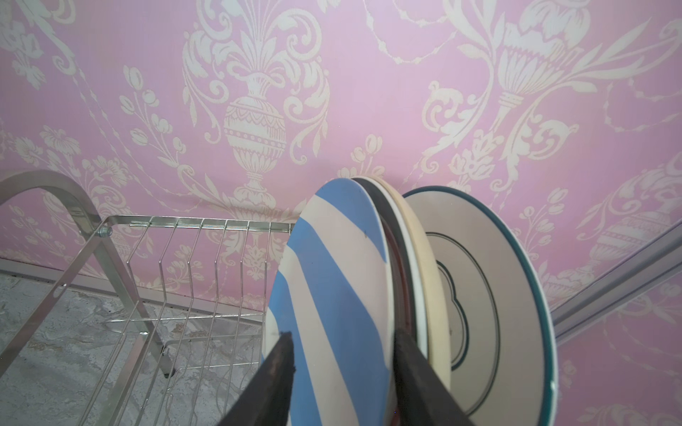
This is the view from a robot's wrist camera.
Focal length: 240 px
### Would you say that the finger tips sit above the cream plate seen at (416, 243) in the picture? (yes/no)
no

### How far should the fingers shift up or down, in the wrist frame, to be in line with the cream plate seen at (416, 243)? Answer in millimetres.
up by 25 mm

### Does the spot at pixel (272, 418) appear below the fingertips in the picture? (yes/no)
yes

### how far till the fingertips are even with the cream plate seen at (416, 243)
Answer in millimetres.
about 28 mm

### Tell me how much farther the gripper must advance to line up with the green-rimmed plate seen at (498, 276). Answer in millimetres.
about 50 mm

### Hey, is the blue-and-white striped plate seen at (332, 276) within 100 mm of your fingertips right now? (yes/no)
yes

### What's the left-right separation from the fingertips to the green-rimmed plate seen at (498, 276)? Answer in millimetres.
right by 96 mm

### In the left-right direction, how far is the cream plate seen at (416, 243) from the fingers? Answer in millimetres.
right by 35 mm

